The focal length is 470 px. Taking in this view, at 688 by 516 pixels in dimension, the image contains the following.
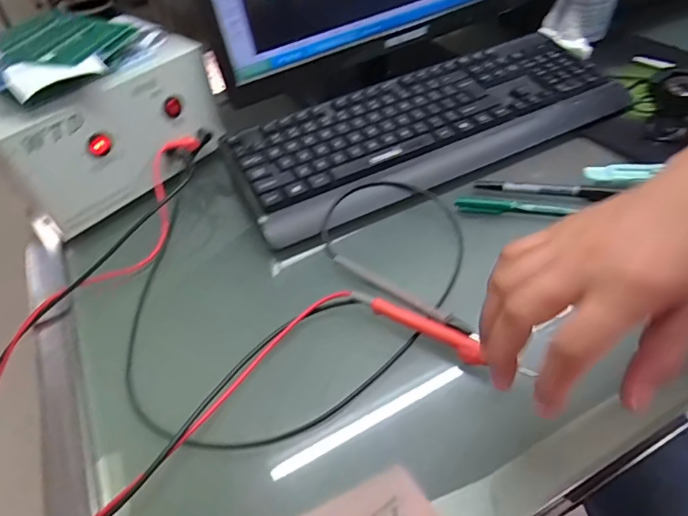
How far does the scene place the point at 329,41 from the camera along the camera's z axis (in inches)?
19.52

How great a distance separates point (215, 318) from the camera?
1.711 ft

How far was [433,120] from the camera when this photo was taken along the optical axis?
48.7 centimetres

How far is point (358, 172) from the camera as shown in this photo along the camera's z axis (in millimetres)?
449

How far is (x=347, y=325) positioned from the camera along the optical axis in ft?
1.214

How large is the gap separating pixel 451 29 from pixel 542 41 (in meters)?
0.110

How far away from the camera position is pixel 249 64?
472mm

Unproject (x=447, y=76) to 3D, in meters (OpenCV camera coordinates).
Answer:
(0.118, -0.208, 0.532)

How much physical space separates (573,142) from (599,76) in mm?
107

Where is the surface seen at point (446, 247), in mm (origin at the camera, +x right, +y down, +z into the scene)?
(94, -10, 430)

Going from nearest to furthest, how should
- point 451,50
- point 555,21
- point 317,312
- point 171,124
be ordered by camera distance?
point 317,312 < point 171,124 < point 555,21 < point 451,50

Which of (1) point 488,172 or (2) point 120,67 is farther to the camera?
(1) point 488,172

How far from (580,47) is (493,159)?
9.38 inches

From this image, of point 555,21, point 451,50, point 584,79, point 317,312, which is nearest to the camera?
point 317,312

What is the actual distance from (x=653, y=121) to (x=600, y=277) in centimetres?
36.3

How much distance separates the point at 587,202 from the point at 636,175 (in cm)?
5.1

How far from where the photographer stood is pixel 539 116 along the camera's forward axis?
0.501 m

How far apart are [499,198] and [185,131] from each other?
12.91 inches

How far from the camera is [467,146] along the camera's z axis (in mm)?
483

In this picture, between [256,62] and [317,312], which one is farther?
[256,62]

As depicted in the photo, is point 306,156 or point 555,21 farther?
point 555,21

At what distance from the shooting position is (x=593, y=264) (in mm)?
229

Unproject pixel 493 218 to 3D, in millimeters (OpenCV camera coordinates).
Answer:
(139, -36, 434)
